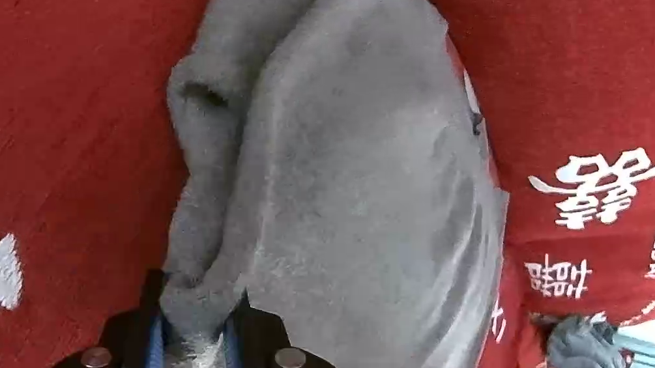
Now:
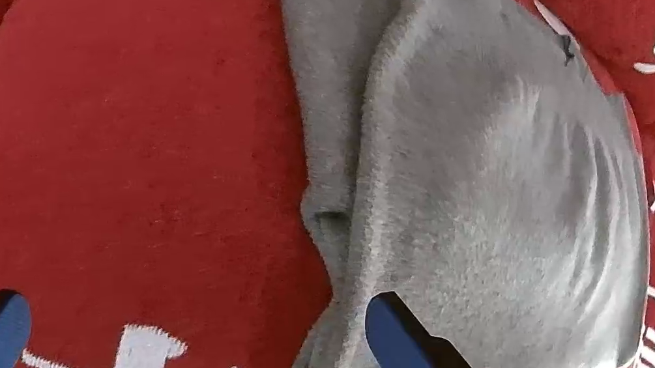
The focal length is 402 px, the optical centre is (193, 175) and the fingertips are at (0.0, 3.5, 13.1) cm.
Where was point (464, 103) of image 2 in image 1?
[387, 75]
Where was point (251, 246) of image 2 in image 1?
[95, 88]
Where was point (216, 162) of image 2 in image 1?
out of view
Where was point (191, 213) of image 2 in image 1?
[44, 23]
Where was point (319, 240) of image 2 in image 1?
[180, 120]
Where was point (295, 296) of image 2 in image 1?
[127, 169]
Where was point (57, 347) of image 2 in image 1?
out of view
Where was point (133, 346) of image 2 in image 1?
out of view
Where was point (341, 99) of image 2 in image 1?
out of view
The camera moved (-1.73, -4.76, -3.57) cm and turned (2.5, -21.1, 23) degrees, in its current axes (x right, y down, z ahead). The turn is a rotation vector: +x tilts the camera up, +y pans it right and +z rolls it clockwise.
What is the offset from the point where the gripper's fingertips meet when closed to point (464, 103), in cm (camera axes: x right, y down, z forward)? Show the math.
Same point in image 1: (387, 75)
Lens distortion: large, but it mostly cancels out here
Without the rotation = (387, 75) rotated by (-2.5, 21.1, -23) degrees = (536, -51)
Parallax in y = -51 - 103 = -154 px
Pixels from centre = -51 - 175 = -226 px
Depth = (focal length * move down - pixels from centre * move ahead) / parallax = (402 * (-4.76) - (-226) * (-3.57)) / (-154) = (-1913.52 - 806.82) / (-154) = -2720.34 / (-154) = 17.7 cm
Right of the camera ~ 14.5 cm
Down from the camera ~ -3.8 cm
Offset = (right, down, depth) - fingertips = (14.5, -3.8, 17.7) - (0.0, 3.5, 13.1) = (14.5, -7.3, 4.6) cm
Between the fingers? no
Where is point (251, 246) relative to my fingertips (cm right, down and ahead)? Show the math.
Same point in image 1: (95, 88)
Lens distortion: small
Without the rotation = (95, 88) rotated by (-2.5, 21.1, -23) degrees = (220, 123)
Parallax in y = 123 - 246 = -123 px
Pixels from centre = 123 - 175 = -52 px
Depth = (focal length * move down - pixels from centre * move ahead) / parallax = (402 * (-4.76) - (-52) * (-3.57)) / (-123) = (-1913.52 - 185.64) / (-123) = -2099.16 / (-123) = 17.1 cm
Right of the camera = (x - centre x) * depth / focal length = (251 - 193) * 17.1 / 402 = 2.5 cm
Down from the camera = (y - centre y) * depth / focal length = (246 - 175) * 17.1 / 402 = 3.0 cm
Offset = (right, down, depth) - fingertips = (2.5, 3.0, 17.1) - (0.0, 3.5, 13.1) = (2.5, -0.5, 4.0) cm
Between the fingers? no
